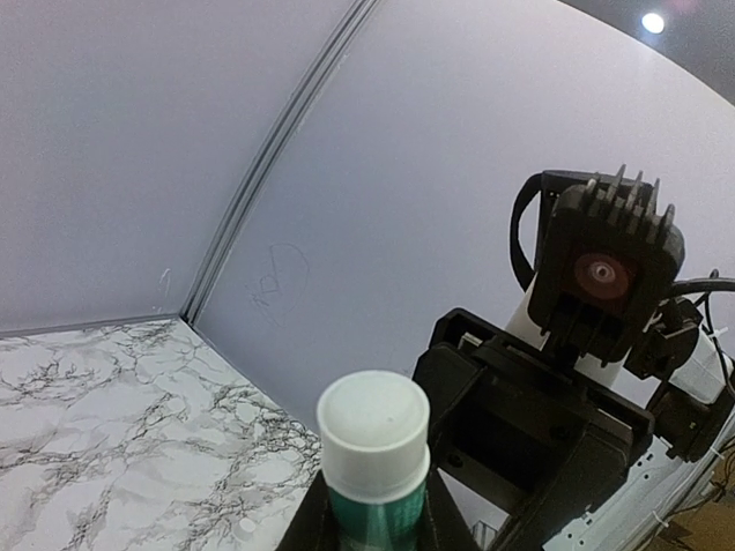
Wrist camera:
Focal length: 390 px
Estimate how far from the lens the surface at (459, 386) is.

0.13 m

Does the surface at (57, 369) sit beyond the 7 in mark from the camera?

yes

